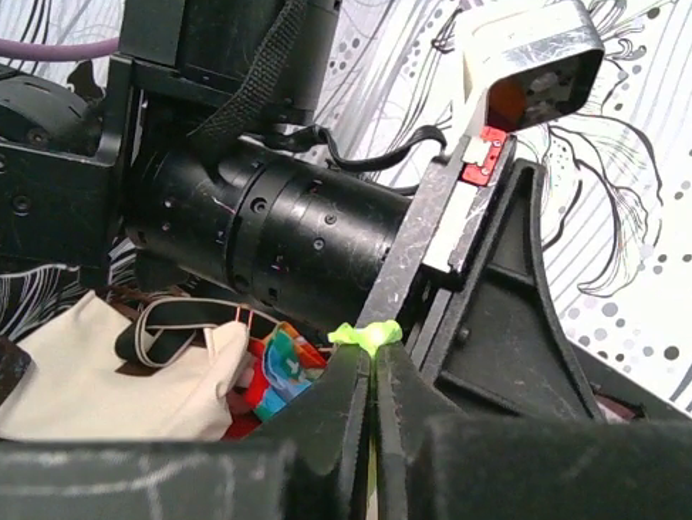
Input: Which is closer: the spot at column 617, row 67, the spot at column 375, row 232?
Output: the spot at column 375, row 232
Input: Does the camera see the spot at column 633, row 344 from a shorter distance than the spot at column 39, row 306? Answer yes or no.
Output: yes
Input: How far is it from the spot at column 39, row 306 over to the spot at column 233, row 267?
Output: 25.9 inches
